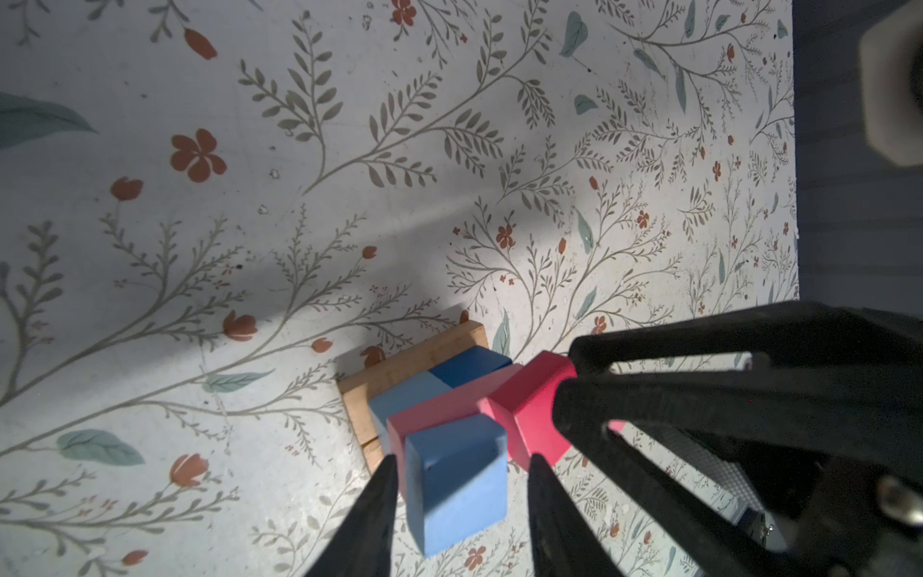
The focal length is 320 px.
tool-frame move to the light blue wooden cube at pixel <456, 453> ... Left 0.001 meters / up 0.004 meters / forward 0.004 meters.
